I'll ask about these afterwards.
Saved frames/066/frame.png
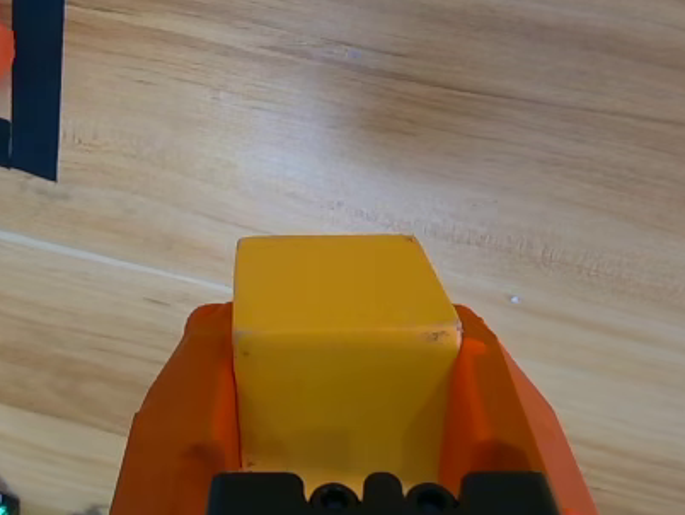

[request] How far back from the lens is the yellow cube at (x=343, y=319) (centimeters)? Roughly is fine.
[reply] 12
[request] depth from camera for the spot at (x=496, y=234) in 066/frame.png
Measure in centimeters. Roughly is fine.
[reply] 25
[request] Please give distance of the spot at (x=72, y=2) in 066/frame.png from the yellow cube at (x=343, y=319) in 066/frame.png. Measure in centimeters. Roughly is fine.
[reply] 18
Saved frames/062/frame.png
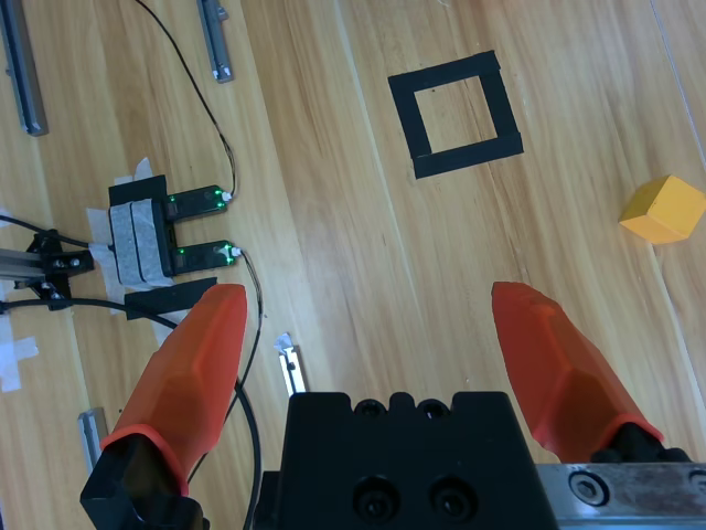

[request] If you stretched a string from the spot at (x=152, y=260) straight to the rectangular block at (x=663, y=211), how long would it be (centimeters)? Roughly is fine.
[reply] 43
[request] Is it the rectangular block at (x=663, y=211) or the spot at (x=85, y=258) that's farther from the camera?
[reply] spot at (x=85, y=258)
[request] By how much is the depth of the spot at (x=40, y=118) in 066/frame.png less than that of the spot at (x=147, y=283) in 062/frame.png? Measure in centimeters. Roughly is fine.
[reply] 13
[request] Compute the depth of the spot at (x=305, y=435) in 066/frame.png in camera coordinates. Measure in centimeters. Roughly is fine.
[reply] 13
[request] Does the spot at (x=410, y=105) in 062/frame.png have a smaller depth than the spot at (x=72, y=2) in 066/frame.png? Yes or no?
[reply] no
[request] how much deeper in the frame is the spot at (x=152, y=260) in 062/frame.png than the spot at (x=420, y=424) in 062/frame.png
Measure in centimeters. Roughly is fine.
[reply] 31
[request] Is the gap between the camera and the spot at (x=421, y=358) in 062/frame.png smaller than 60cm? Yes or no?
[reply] yes
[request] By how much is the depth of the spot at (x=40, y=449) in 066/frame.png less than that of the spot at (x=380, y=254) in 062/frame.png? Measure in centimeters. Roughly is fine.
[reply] 8
